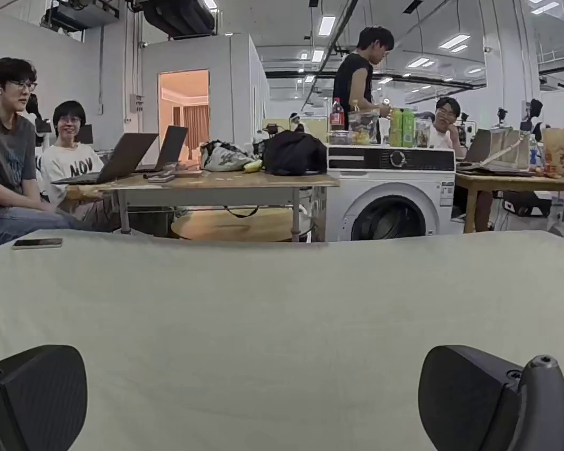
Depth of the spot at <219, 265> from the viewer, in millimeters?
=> 727 mm
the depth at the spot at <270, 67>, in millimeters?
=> 7568 mm
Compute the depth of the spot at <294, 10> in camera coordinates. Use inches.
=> 277.0 in
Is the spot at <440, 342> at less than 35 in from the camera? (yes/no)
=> yes
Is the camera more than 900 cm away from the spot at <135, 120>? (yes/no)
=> no
